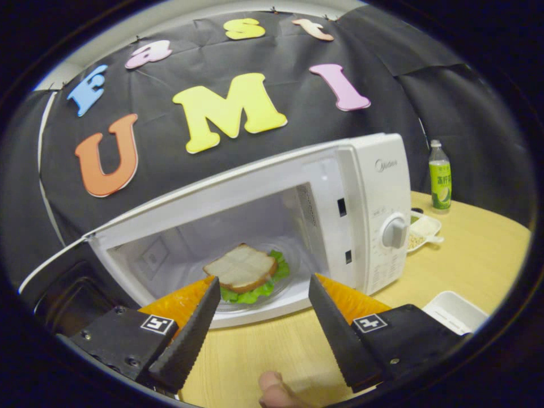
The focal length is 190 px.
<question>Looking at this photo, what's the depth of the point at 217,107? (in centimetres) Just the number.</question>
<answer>48.4</answer>
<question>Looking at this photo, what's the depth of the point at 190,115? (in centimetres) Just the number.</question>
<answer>46.8</answer>
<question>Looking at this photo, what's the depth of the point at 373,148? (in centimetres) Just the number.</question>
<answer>15.9</answer>
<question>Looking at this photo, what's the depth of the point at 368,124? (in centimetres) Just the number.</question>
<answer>57.4</answer>
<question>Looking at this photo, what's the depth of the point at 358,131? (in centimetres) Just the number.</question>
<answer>57.4</answer>
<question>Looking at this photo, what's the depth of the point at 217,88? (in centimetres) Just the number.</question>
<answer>46.9</answer>
